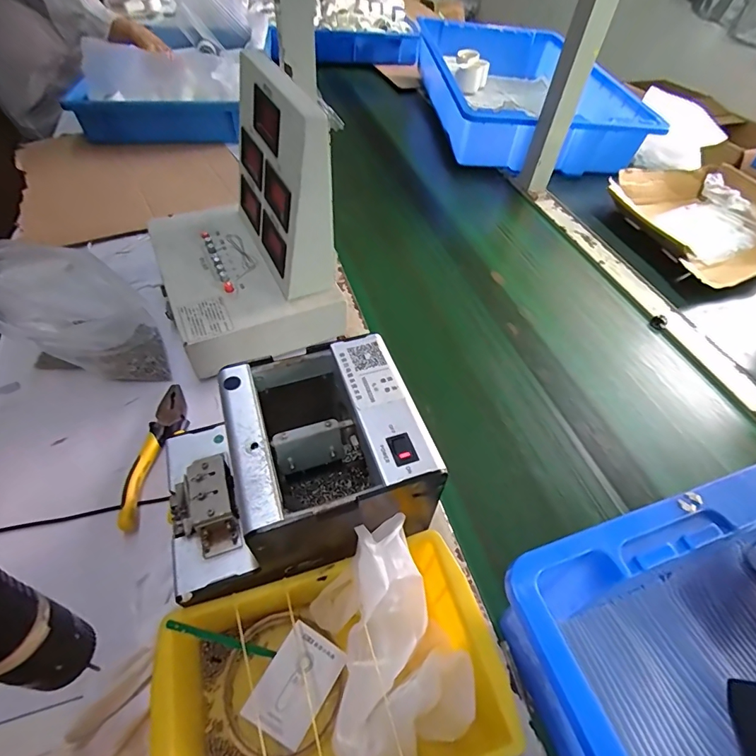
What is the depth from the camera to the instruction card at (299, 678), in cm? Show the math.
Edges: (326, 638), (266, 734)
Physical span parallel to the image plane ≈ 7.7 cm
Apparent span = √((326 - 266)² + (734 - 638)²) = 113 px
Focal length ≈ 420 px
Depth = focal length · physical span / apparent span = 420 · 7.7 / 113 = 28.6 cm
